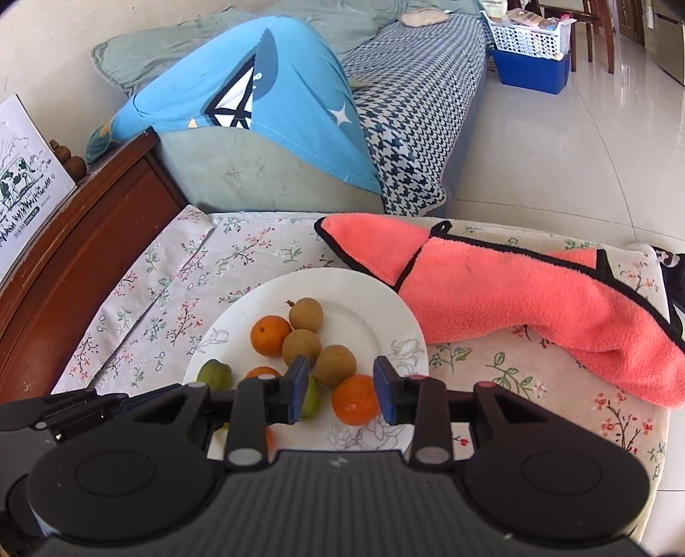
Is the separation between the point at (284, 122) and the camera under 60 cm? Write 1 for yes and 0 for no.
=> 1
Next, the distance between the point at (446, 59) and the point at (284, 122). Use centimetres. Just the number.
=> 66.0
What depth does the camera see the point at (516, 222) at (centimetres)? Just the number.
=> 68.7
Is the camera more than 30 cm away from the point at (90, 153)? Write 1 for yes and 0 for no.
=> 1
